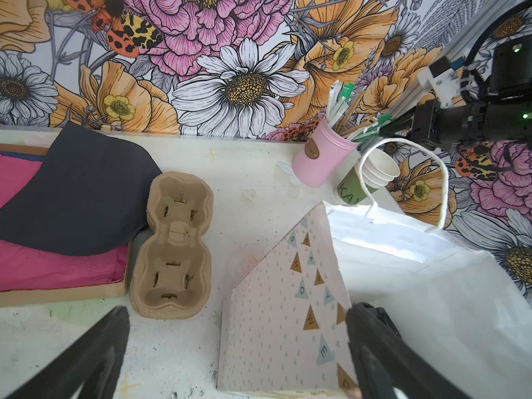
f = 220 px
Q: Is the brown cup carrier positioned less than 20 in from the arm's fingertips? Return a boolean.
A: True
